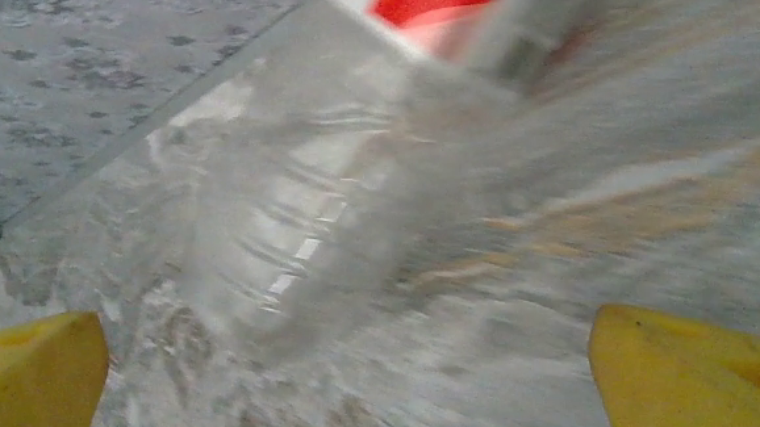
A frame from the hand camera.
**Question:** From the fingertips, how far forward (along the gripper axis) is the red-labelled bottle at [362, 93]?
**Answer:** Approx. 12.7 cm.

